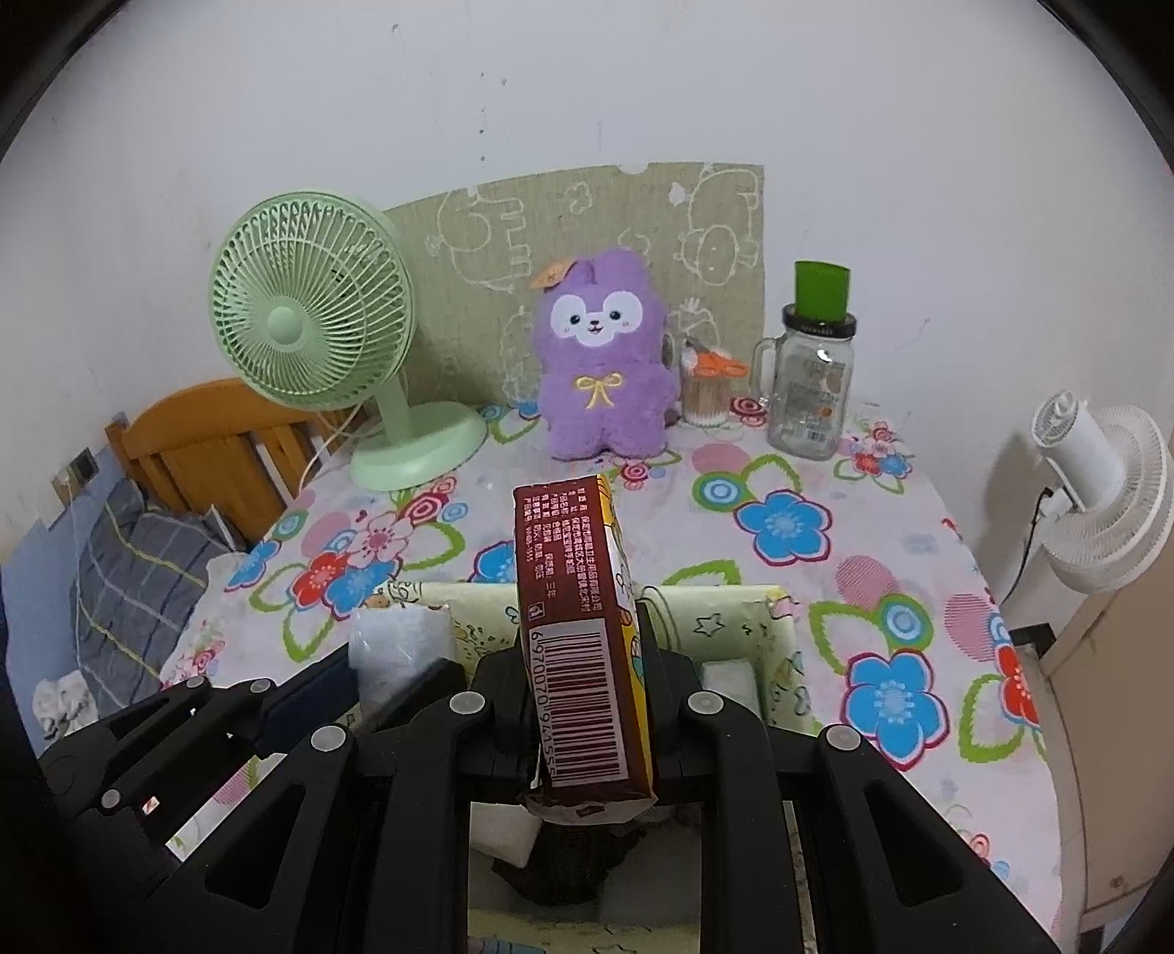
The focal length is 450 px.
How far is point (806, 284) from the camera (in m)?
0.32
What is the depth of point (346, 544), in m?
0.39
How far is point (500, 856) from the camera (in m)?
0.14
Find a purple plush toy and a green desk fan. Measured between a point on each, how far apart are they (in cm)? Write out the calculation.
Purple plush toy: at (605, 392), depth ≈ 41.3 cm
Green desk fan: at (312, 289), depth ≈ 28.3 cm
Gap across the image ≈ 24.6 cm
Depth gap = 41.3 − 28.3 = 13.0 cm
Straight-line distance = √(gap across the image² + depth gap²) = √(24.6² + 13.0²) = 27.8 cm
